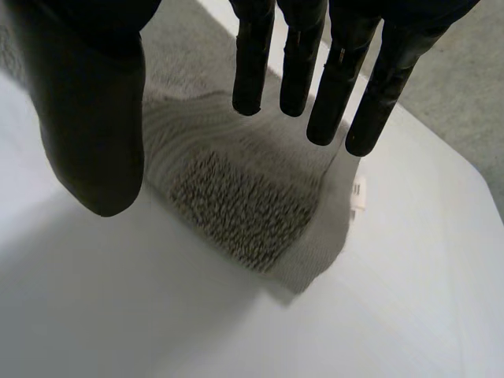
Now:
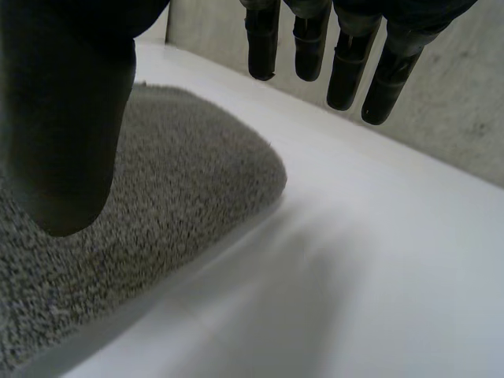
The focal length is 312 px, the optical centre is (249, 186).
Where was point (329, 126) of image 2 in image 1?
out of view
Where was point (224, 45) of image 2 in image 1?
out of view
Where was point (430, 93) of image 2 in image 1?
out of view
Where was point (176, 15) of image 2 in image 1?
out of view
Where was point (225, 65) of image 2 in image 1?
out of view
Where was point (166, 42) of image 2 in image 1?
out of view
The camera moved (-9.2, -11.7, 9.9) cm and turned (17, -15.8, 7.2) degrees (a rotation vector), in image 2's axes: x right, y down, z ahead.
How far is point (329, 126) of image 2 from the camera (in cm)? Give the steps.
In image 1: out of view, so can't triangulate
Estimated depth ≈ 56.4 cm
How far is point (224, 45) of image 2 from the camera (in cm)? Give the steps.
In image 1: out of view, so can't triangulate
Estimated depth ≈ 77.0 cm
